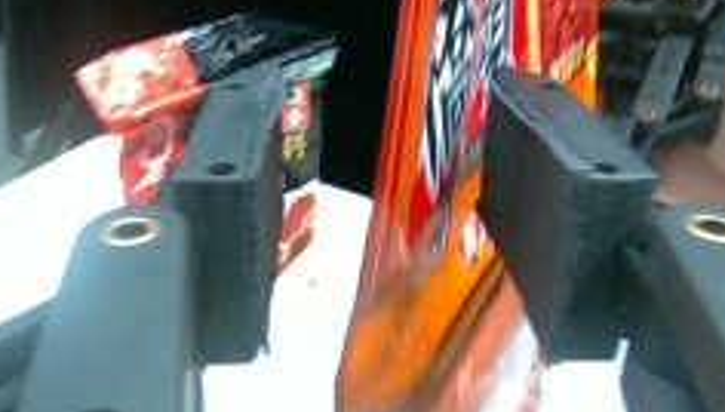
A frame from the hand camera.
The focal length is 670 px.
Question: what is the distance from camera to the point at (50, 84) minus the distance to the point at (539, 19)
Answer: Around 132.1 cm deeper.

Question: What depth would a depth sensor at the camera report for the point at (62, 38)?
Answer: Somewhere near 144.0 cm.

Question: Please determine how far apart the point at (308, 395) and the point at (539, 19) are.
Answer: My estimate is 31.2 cm.

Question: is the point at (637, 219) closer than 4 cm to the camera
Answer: no

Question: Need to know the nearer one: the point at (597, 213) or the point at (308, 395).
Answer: The point at (597, 213) sits closer.

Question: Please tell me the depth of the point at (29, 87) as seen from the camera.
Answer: I'd estimate 145.0 cm.

